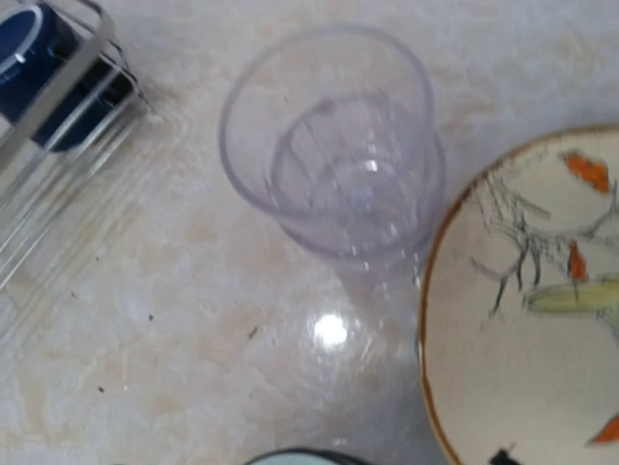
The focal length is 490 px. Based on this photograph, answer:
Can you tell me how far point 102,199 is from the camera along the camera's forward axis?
37.3 centimetres

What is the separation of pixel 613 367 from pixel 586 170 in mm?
98

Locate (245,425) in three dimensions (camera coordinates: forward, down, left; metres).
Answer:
(0.282, 0.115, 0.036)

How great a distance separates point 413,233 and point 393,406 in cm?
10.7

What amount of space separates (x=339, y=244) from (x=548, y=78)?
8.57 inches

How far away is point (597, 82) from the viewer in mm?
301

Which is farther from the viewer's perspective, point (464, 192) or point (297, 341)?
point (297, 341)

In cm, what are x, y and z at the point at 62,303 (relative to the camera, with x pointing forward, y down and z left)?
(34.8, 5.3, 18.3)

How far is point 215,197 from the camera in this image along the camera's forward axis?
1.134 ft

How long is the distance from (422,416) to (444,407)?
0.206ft

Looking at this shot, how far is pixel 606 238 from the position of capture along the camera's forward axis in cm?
21.8

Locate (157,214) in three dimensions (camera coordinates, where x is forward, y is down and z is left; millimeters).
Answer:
(354, -14, 108)

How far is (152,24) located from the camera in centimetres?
43.5

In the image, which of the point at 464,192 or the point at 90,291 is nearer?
the point at 464,192

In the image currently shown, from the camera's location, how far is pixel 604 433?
18.5cm

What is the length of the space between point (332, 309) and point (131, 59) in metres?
0.299

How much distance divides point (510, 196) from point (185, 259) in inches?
8.35

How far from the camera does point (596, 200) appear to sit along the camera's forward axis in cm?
22.5

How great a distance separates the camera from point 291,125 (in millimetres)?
240

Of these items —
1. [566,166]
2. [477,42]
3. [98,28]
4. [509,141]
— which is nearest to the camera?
[566,166]

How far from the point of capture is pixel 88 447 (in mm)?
302

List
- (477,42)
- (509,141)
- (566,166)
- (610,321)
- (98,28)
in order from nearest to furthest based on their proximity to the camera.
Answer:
1. (610,321)
2. (566,166)
3. (98,28)
4. (509,141)
5. (477,42)
